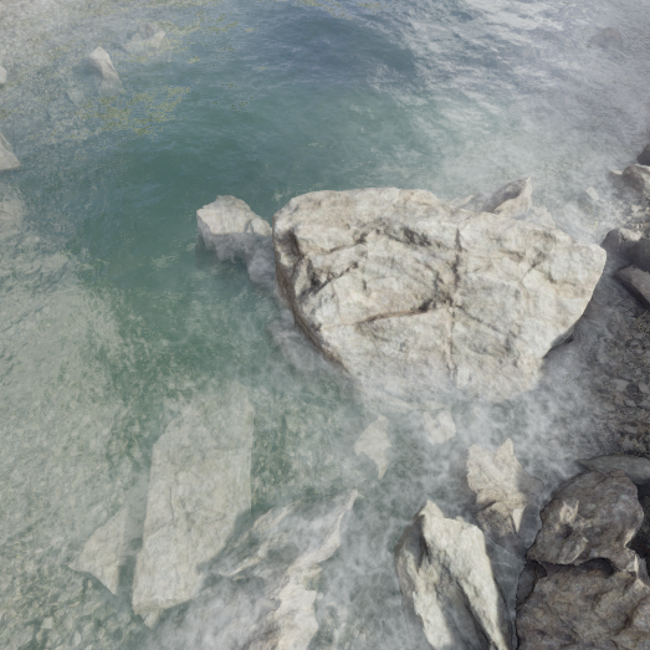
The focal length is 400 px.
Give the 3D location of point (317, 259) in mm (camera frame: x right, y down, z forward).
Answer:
(-175, -1329, 8091)

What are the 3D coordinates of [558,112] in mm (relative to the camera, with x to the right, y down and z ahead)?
(8380, -7660, 14995)

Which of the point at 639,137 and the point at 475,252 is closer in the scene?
the point at 475,252

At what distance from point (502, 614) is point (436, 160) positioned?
13049 mm

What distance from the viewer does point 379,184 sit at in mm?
13518

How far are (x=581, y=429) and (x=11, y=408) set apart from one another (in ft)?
40.7

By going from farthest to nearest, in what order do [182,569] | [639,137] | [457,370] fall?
[639,137], [457,370], [182,569]

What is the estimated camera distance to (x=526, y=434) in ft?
27.3

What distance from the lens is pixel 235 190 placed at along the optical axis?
12.9 meters

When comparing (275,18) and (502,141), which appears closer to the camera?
(502,141)

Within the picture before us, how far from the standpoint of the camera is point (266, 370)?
387 inches

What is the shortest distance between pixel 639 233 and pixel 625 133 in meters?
5.29

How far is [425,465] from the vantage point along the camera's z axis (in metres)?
8.35

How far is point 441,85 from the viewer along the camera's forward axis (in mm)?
16925

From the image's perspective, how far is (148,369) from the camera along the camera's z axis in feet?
31.8

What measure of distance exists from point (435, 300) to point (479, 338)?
126cm

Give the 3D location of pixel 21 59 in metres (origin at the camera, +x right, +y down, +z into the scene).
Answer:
(-10.84, -9.48, 13.67)

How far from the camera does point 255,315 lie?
10665 millimetres

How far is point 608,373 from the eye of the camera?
28.8 feet

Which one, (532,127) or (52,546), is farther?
(532,127)

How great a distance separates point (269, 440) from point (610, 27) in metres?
20.5

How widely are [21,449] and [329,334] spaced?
7.33 meters

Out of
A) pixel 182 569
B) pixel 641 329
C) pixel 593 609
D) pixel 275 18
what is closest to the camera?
pixel 593 609
